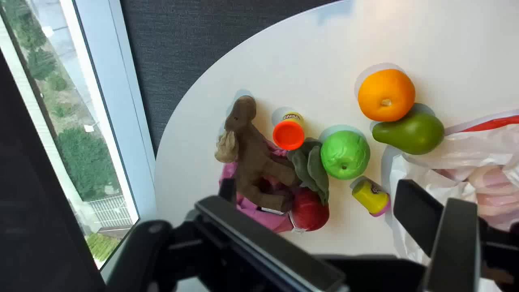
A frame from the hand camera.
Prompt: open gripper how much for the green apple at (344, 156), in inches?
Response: 3.0 in.

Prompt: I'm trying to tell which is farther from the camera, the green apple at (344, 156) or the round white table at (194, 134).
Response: The round white table.

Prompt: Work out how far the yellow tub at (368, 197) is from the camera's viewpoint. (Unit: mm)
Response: 528 mm.

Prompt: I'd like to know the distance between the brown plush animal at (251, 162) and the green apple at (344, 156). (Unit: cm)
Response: 15.5 cm.

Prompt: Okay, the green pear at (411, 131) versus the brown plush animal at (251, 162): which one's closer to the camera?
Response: The green pear.

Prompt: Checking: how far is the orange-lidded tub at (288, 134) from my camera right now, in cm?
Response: 48.4 cm.

